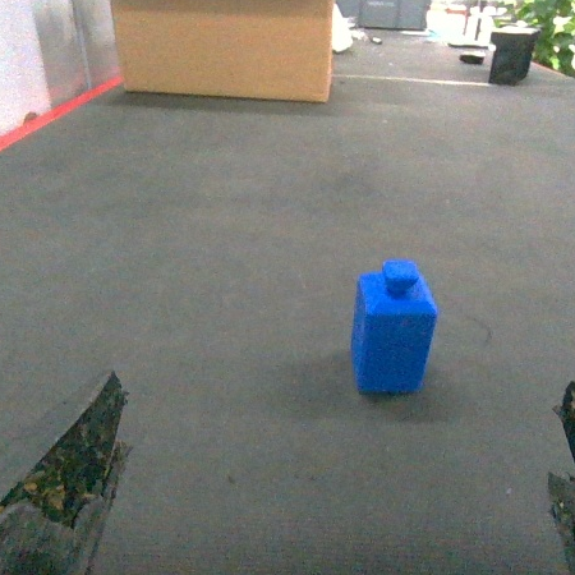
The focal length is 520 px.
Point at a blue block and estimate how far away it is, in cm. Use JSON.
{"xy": [395, 309], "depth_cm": 32.7}
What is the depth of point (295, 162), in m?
0.789
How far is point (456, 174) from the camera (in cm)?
77.3
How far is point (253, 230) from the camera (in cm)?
57.9
